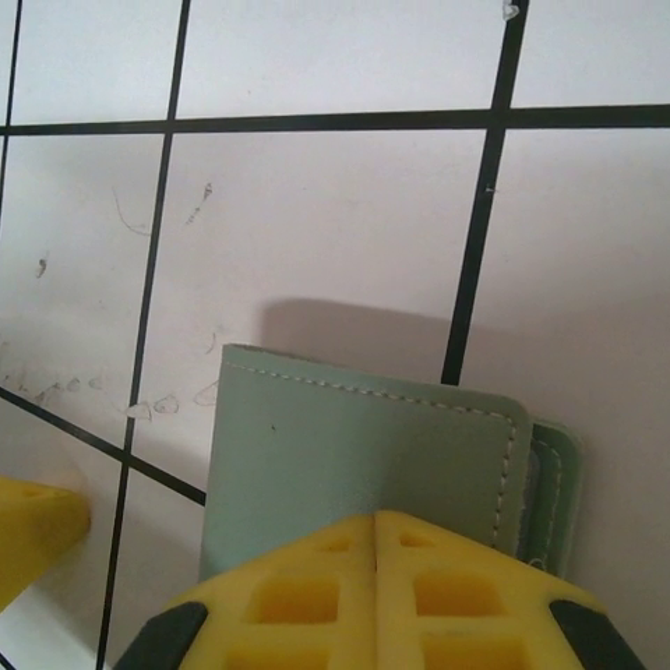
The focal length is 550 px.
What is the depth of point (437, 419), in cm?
9.3
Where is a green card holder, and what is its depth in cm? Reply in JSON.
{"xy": [321, 443], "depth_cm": 10.4}
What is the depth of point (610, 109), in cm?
9.5
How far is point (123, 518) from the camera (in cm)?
17.0
